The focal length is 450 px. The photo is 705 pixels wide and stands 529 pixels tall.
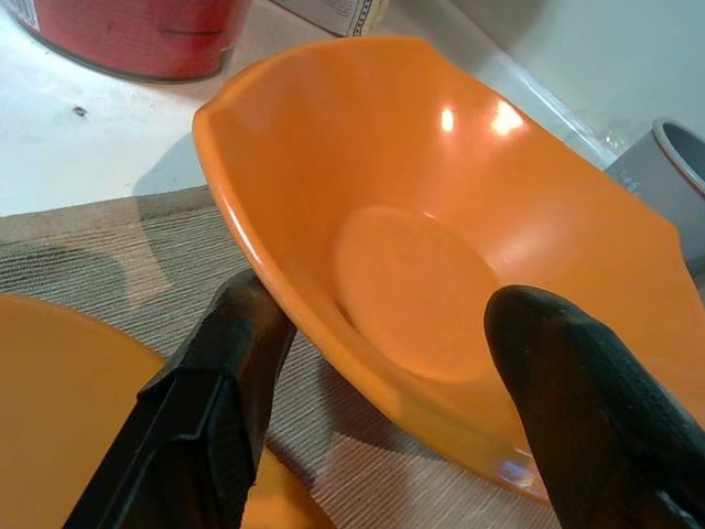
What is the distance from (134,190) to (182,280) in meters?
0.05

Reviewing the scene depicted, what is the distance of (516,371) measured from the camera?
91 millimetres

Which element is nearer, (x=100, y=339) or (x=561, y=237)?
(x=100, y=339)

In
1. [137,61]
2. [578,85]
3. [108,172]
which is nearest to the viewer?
[108,172]

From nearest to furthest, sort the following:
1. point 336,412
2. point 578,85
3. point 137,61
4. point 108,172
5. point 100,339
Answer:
point 100,339 → point 336,412 → point 108,172 → point 137,61 → point 578,85

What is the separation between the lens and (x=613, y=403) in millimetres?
63

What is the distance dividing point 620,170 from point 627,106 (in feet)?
0.47

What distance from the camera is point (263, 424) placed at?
0.255 feet

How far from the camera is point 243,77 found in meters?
0.13

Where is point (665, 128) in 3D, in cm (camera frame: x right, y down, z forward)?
(17.4, -7.8, 24.4)

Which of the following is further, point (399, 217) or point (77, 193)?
point (399, 217)

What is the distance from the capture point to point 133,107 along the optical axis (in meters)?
0.20

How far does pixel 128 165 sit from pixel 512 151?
172 mm

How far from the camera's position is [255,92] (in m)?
0.13

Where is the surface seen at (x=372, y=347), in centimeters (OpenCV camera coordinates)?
(0.6, 2.8, 15.3)

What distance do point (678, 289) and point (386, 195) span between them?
0.13 metres

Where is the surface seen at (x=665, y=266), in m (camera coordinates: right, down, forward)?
(0.138, -0.001, 0.195)

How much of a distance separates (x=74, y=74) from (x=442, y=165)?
0.17m

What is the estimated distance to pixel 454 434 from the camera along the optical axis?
92 millimetres

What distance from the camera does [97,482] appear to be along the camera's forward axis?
0.06m

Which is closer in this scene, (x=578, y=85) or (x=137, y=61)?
(x=137, y=61)

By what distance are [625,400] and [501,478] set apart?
0.04 metres

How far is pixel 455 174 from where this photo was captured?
0.707 feet
